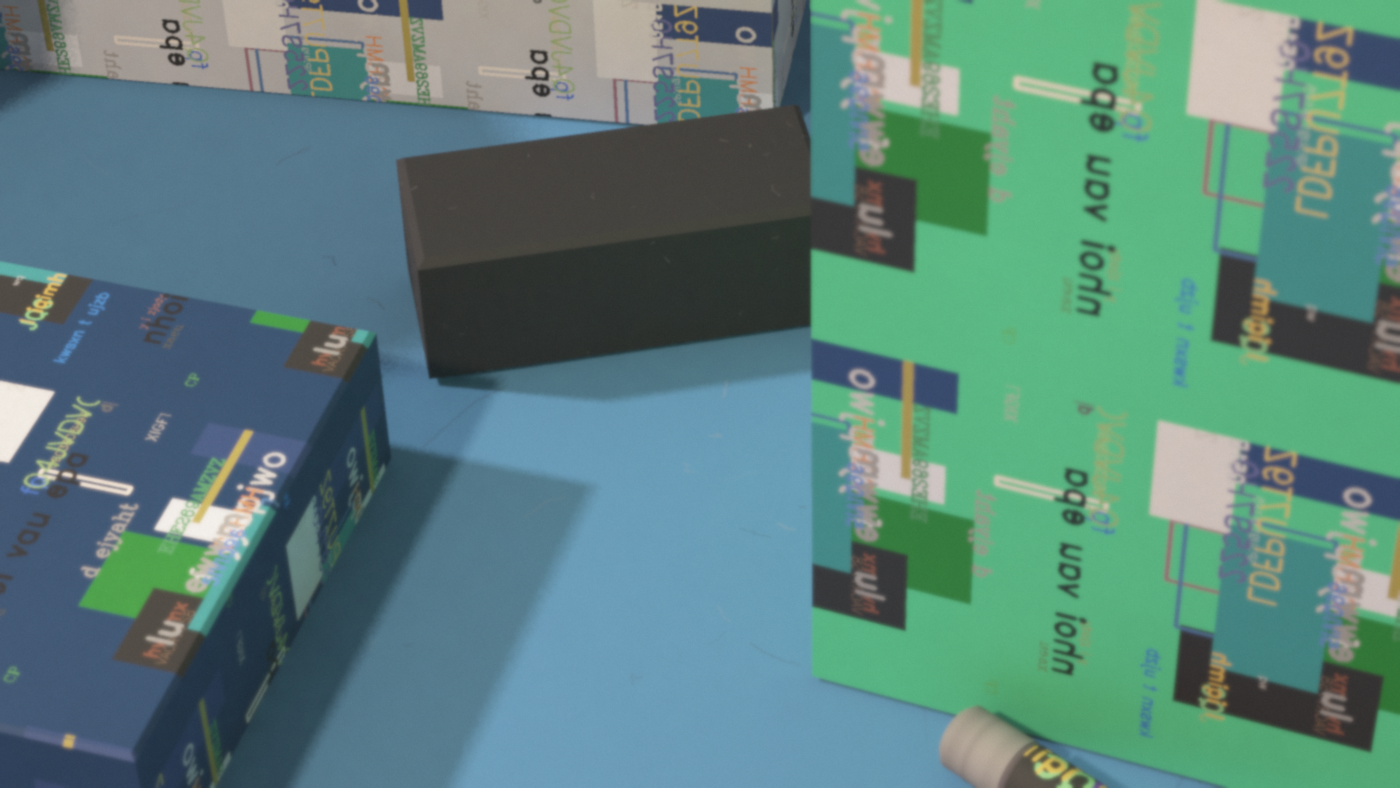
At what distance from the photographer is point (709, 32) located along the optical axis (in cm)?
55.9

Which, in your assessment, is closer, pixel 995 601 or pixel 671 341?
pixel 995 601

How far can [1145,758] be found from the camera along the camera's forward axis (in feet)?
1.527

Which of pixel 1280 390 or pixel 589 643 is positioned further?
pixel 589 643

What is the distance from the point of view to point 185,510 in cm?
47.0

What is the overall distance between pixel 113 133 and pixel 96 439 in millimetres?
110

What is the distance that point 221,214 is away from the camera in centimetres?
56.1

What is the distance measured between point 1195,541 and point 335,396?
0.129 metres

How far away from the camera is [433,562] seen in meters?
0.500

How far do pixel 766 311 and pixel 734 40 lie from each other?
2.11 inches

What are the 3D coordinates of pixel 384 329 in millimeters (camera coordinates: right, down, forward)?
(-50, -10, 539)

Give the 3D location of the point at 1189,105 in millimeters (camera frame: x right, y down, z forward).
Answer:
(57, -33, 390)

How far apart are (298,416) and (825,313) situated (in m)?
0.091

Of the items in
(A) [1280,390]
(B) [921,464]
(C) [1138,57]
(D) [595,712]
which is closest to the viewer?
(C) [1138,57]

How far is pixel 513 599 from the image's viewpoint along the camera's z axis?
1.620 feet

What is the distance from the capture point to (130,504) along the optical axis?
1.547ft

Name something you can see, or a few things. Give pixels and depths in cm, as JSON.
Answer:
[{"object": "block", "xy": [609, 240], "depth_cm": 51.6}]

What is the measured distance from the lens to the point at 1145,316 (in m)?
0.413
